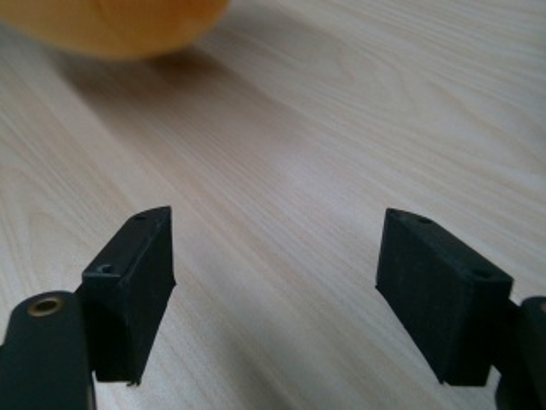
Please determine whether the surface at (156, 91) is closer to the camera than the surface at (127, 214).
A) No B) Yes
A
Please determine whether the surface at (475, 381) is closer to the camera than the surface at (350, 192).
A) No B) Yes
B
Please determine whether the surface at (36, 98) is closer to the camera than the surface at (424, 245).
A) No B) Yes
A
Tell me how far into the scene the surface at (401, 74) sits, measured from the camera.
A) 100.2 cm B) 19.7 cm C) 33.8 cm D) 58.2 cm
B
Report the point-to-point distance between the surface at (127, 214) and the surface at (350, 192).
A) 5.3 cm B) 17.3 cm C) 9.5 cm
C
